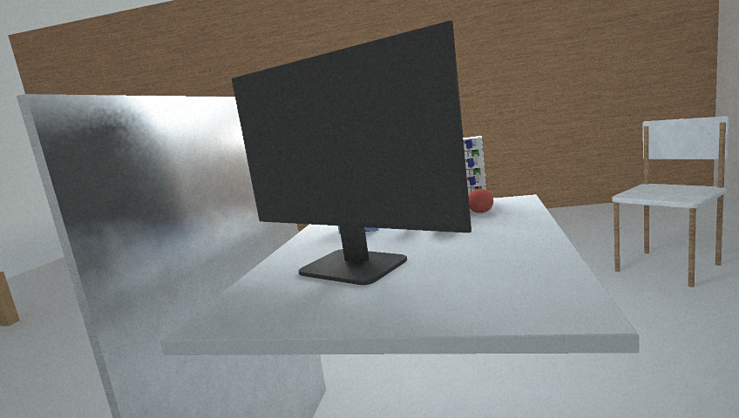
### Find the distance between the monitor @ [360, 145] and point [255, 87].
335mm

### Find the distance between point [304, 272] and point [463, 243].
395mm

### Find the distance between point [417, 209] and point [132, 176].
598mm

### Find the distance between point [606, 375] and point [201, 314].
1583mm

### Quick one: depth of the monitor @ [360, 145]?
917mm

